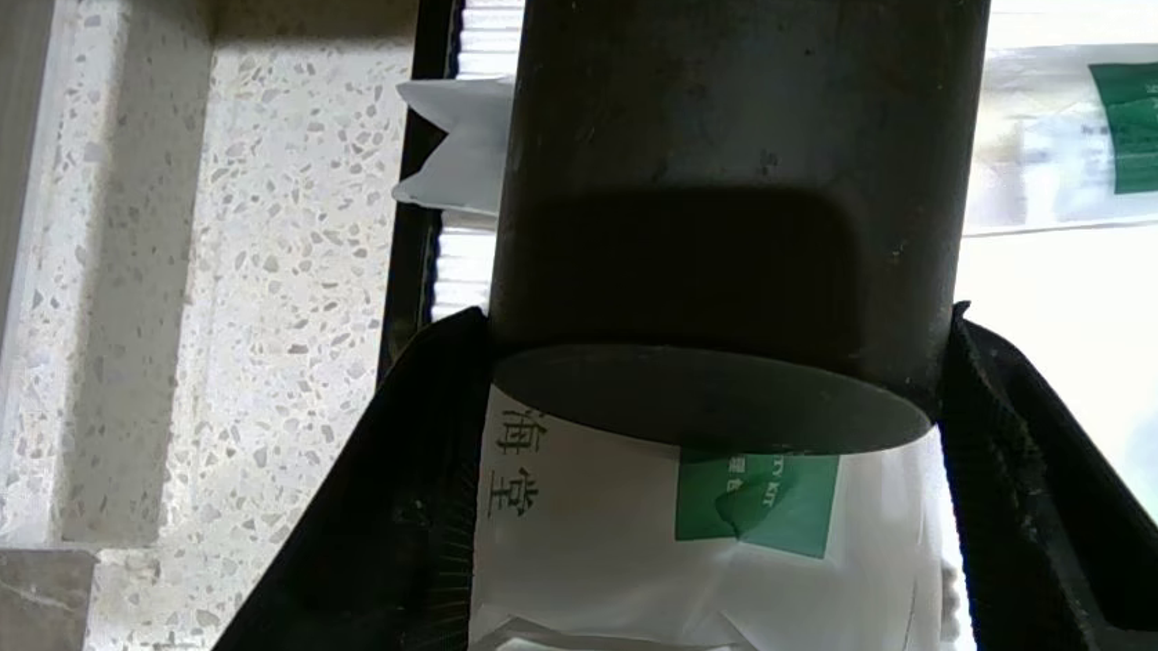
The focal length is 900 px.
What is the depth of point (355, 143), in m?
0.258
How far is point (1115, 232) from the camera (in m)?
0.171
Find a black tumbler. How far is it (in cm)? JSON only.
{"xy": [733, 223], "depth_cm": 9.6}
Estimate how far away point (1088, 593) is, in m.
0.088
